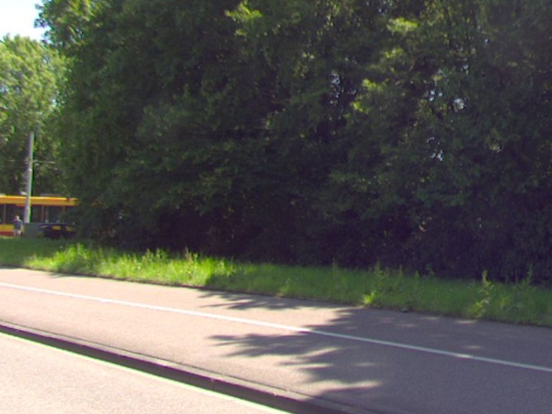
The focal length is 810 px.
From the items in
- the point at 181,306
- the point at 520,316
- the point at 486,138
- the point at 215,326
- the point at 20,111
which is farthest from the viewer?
the point at 20,111

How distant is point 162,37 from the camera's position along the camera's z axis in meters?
36.0

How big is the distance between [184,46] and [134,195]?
6.55 m

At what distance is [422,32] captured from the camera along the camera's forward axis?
828 inches

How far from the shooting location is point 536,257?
17.6 meters

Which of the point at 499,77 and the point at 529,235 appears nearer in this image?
the point at 529,235

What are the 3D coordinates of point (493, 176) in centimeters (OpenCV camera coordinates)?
(509, -69, 1835)

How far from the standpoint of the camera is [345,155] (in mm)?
25725

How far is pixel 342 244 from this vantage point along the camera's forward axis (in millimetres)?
26844

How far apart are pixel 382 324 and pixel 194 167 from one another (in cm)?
1512

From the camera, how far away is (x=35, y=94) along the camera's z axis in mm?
81899

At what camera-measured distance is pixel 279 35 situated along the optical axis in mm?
28884

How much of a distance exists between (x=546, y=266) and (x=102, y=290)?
32.2 feet

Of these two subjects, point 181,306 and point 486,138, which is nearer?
point 181,306

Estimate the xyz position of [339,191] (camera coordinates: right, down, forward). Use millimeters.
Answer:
(1994, -456, 25028)

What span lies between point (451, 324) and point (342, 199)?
53.4 feet

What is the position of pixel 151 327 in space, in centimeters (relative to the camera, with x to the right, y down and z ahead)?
(-170, 168, 1225)

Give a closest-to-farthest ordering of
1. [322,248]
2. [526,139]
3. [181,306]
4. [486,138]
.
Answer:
[181,306], [526,139], [486,138], [322,248]

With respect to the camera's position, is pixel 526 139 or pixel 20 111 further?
pixel 20 111

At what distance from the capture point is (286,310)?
44.5ft

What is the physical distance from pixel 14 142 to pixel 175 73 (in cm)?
5330

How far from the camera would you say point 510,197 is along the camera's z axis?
20.7m

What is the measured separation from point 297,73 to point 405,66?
6243 millimetres
